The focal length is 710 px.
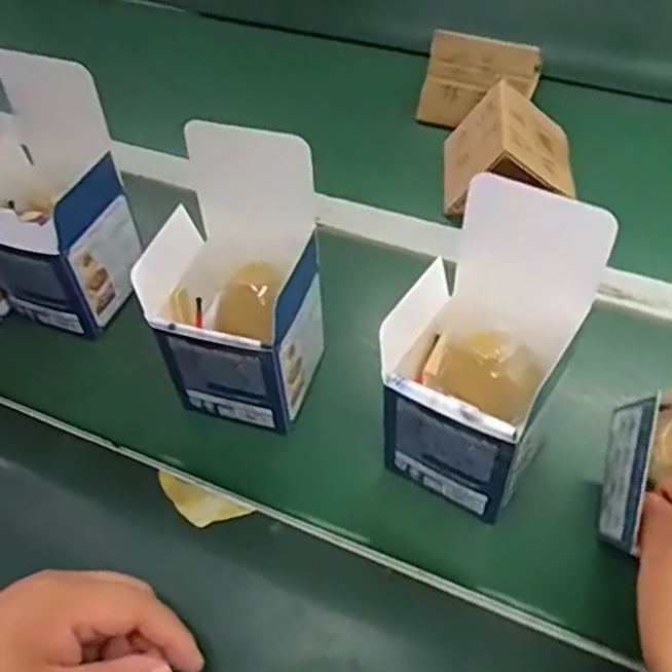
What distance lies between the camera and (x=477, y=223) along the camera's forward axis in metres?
0.390

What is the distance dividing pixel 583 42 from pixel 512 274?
73.7 centimetres

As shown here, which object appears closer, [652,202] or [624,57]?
[652,202]

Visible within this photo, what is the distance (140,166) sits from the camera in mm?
652

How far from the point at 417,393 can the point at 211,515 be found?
157mm

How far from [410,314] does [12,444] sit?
29.9 centimetres

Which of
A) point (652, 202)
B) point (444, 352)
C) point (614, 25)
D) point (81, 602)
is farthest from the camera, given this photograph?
point (614, 25)

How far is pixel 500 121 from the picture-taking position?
0.600 meters

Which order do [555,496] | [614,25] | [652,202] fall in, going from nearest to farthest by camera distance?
1. [555,496]
2. [652,202]
3. [614,25]

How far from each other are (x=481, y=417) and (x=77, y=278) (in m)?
0.298

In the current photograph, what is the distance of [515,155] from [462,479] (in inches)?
11.96

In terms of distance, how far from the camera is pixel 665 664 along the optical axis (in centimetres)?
26.3

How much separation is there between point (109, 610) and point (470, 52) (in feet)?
1.837

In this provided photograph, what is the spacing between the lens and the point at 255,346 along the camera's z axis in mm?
417

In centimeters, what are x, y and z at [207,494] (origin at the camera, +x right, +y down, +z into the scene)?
(-8.2, 10.1, 45.3)

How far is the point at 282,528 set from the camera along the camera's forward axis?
44.6 centimetres

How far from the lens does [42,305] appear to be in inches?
20.77

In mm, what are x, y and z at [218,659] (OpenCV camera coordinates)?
(-67, 183, 403)

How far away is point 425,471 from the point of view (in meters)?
0.442

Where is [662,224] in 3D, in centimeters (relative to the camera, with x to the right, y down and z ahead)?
(37.3, -12.8, 81.4)

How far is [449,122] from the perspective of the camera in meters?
0.722

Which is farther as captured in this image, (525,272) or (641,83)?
(641,83)

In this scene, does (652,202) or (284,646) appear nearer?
(284,646)
